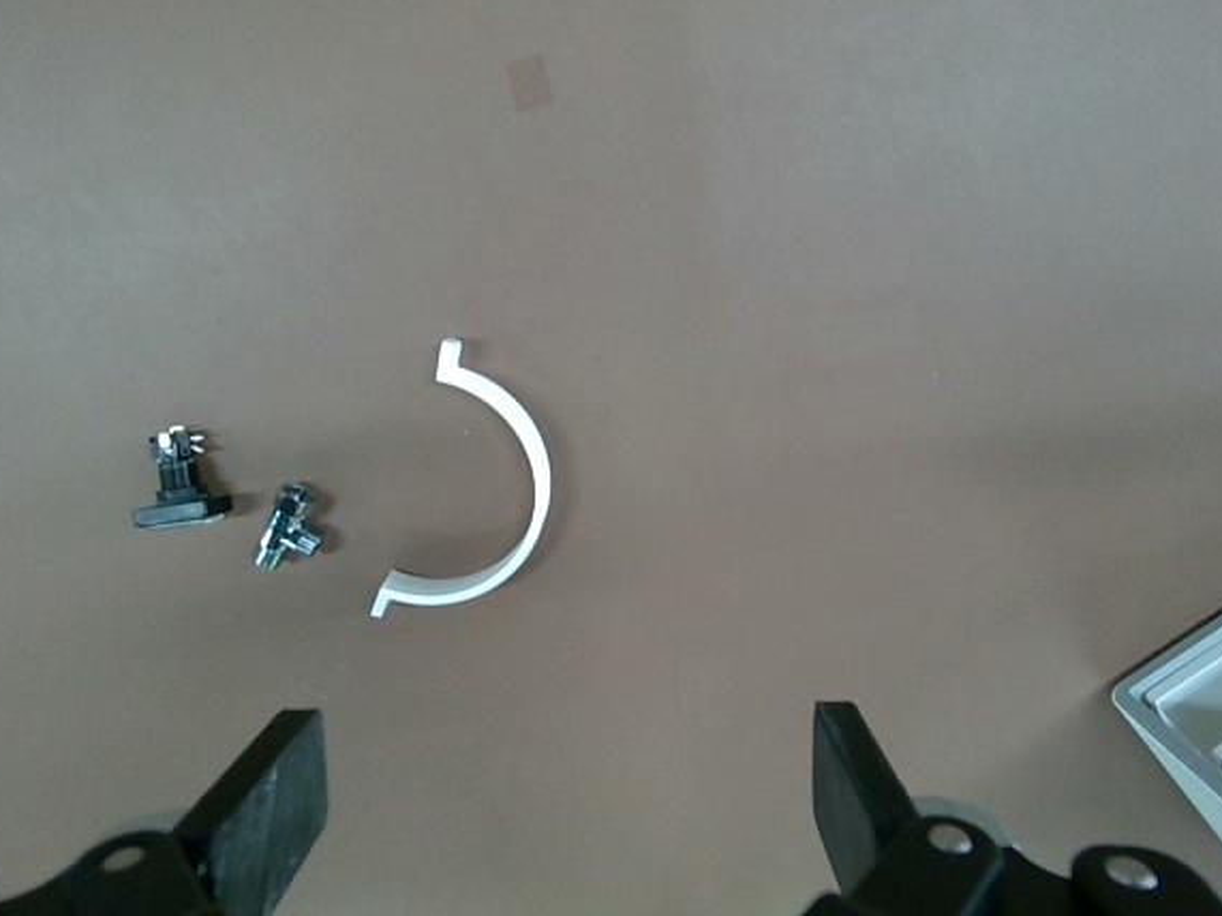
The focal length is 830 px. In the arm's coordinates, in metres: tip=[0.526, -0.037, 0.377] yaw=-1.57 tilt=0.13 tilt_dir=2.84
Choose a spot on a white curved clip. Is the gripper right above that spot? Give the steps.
White curved clip: pixel (407, 589)
Going straight down, the gripper lands at: (631, 383)
Error right in the image: about -0.154 m
Error up in the image: about -0.137 m
Image right, in the arm's axes = (cos(yaw), sin(yaw)) = (cos(-1.57), sin(-1.57)) = (0.001, -1.000)
Image up, in the arm's axes = (-sin(yaw), cos(yaw)) = (1.000, 0.001)
Move = error right * image right + error up * image up = -0.154 * (0.001, -1.000) + (-0.137) * (1.000, 0.001) = (-0.137, 0.154) m
New position = tip + move = (0.526, -0.037) + (-0.137, 0.154) = (0.389, 0.117) m
Distance to move = sqrt((-0.137)^2 + 0.154^2) = 0.206 m
Lined up (within 0.02 m)? 0.206 >= 0.02, so no
